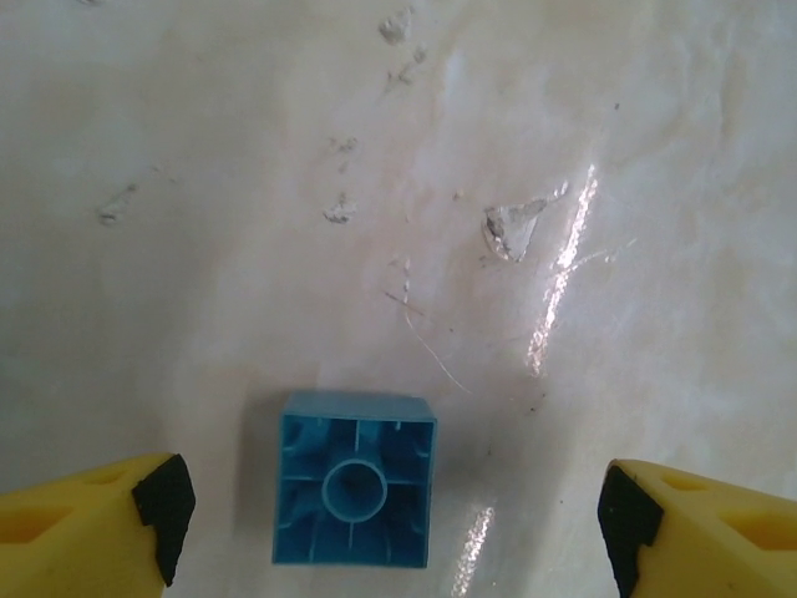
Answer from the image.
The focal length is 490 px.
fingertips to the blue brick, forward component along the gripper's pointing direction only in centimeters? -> About 1.0 cm.
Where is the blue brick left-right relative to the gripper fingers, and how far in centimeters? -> 0.8 cm to the left.
